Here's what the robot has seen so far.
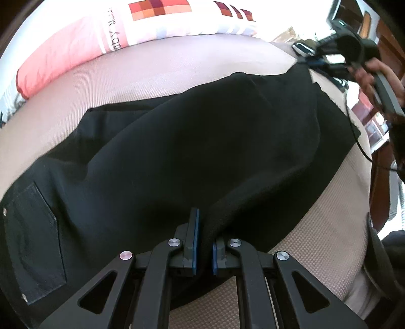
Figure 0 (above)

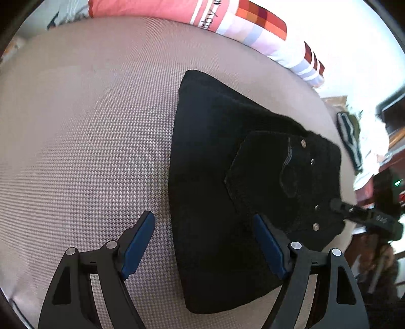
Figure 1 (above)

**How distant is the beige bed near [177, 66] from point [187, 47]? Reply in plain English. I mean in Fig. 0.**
Straight line: 12.8 cm.

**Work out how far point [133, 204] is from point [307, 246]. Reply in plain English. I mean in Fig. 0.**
Close to 17.2 cm.

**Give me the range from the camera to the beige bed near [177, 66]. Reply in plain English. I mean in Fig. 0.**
The depth is 24.3 cm.

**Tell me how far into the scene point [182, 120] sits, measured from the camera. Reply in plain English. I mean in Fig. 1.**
Looks like 13.9 cm.

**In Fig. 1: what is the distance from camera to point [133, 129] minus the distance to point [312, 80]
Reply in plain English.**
-30.1 cm.

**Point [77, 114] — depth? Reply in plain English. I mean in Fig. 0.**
About 16.9 cm from the camera.

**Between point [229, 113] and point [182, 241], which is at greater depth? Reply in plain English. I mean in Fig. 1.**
The farther one is point [229, 113].

